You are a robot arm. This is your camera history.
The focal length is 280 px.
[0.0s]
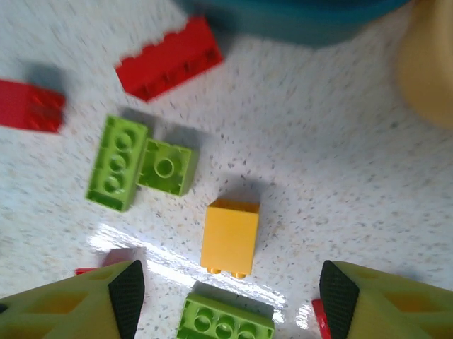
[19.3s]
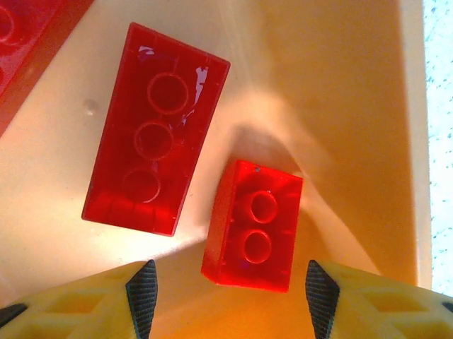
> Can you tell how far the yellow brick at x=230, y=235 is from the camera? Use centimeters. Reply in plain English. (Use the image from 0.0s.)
Estimated at 16.6cm.
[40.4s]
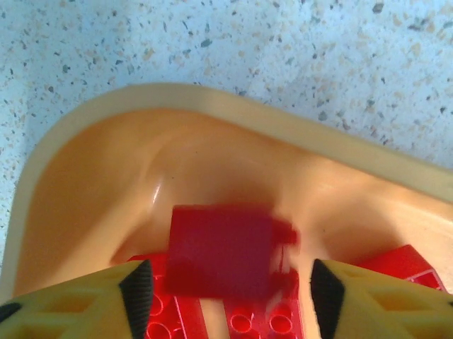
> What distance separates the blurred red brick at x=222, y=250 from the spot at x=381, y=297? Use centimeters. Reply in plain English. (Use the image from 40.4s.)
About 5.5cm, straight-line.
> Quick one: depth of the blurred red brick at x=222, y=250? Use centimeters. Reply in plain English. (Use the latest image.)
That's 10.6cm.
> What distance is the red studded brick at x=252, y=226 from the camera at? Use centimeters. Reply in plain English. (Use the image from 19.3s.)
The red studded brick at x=252, y=226 sits about 11.1cm away.
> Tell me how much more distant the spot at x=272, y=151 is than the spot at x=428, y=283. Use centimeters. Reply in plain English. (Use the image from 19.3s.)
by 4.3cm
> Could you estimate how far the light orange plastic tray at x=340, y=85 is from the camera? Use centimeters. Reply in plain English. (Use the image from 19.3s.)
It's about 8.0cm away.
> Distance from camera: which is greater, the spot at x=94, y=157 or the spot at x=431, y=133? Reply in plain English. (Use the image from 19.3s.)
The farther one is the spot at x=431, y=133.
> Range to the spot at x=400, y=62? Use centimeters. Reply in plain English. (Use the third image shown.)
The spot at x=400, y=62 sits about 10.2cm away.
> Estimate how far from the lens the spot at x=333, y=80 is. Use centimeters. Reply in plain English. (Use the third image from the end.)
Maybe 18.3cm.
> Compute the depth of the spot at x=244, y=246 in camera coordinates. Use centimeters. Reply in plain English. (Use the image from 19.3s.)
Around 11.0cm.
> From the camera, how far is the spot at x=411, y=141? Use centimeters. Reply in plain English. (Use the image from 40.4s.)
The spot at x=411, y=141 sits about 10.7cm away.
